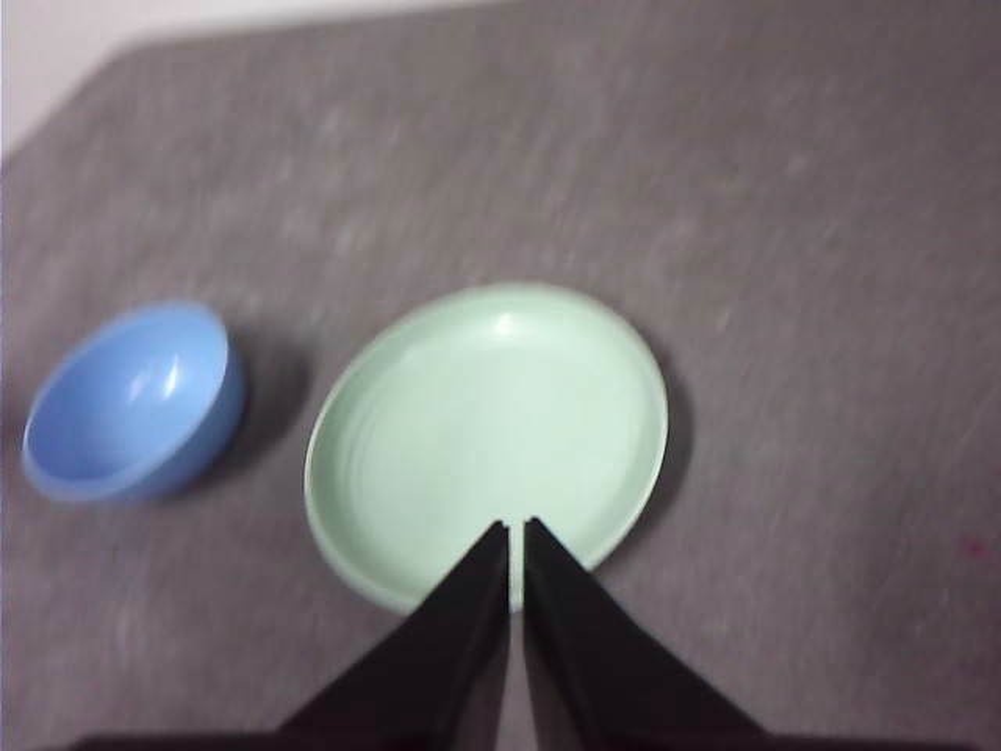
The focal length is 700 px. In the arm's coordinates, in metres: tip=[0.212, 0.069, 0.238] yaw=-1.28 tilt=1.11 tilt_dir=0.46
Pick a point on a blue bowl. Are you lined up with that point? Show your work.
Blue bowl: at (141, 407)
Where the gripper would land if it went straight down: below the picture
Error right in the picture ≈ -0.324 m
Error up in the picture ≈ 0.237 m
Picture right, in the arm's axes = (cos(yaw), sin(yaw)) = (cos(-1.28), sin(-1.28)) = (0.287, -0.958)
Picture up, in the arm's axes = (-sin(yaw), cos(yaw)) = (0.958, 0.287)
Move = error right × picture right + error up × picture up = -0.324 × (0.287, -0.958) + 0.237 × (0.958, 0.287) = (0.134, 0.378) m
Target = tip + move = (0.212, 0.069) + (0.134, 0.378) = (0.346, 0.447) m
Length of the move = √(0.134² + 0.378²) = 0.401 m
Lined up (within 0.02 m)? 0.401 ≥ 0.02, so no
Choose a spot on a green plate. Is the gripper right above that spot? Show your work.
Green plate: at (509, 402)
Where the gripper would land if it went straight down: below the picture
Error right in the picture ≈ -0.070 m
Error up in the picture ≈ 0.201 m
Picture right, in the arm's axes = (cos(yaw), sin(yaw)) = (cos(-1.28), sin(-1.28)) = (0.287, -0.958)
Picture up, in the arm's axes = (-sin(yaw), cos(yaw)) = (0.958, 0.287)
Move = error right × picture right + error up × picture up = -0.070 × (0.287, -0.958) + 0.201 × (0.958, 0.287) = (0.172, 0.125) m
Target = tip + move = (0.212, 0.069) + (0.172, 0.125) = (0.384, 0.194) m
Length of the move = √(0.172² + 0.125²) = 0.213 m
Lined up (within 0.02 m)? 0.213 ≥ 0.02, so no
